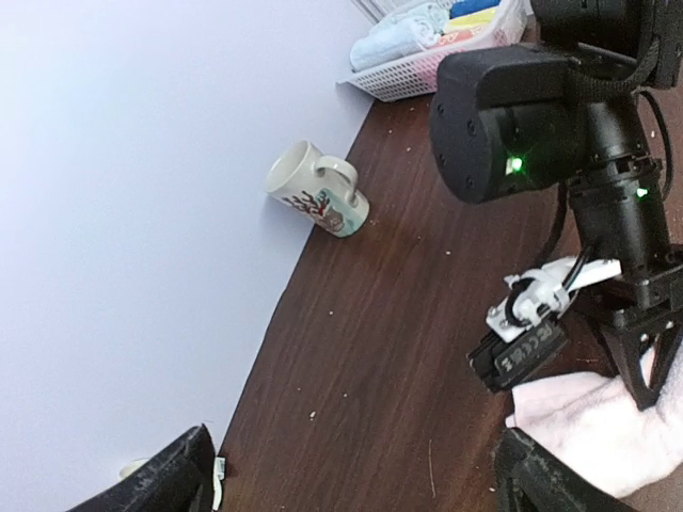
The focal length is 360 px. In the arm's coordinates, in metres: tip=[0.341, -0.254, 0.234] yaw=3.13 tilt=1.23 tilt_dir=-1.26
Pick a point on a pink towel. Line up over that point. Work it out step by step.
Pink towel: pixel (582, 427)
Going straight down, the gripper lands at: (540, 471)
Gap right in the picture ≈ 0.044 m
Gap up in the picture ≈ 0.020 m
Picture right, in the arm's axes = (cos(yaw), sin(yaw)) = (cos(3.13), sin(3.13)) = (-1.000, 0.012)
Picture up, in the arm's axes = (-sin(yaw), cos(yaw)) = (-0.012, -1.000)
Move = gap right × picture right + gap up × picture up = 0.044 × (-1.000, 0.012) + 0.020 × (-0.012, -1.000) = (-0.044, -0.019) m
New position = tip + move = (0.341, -0.254) + (-0.044, -0.019) = (0.297, -0.273) m
Length of the move = √((-0.044)² + (-0.019)²) = 0.048 m
Lined up before moving (within 0.02 m)? 0.048 ≥ 0.02, so no
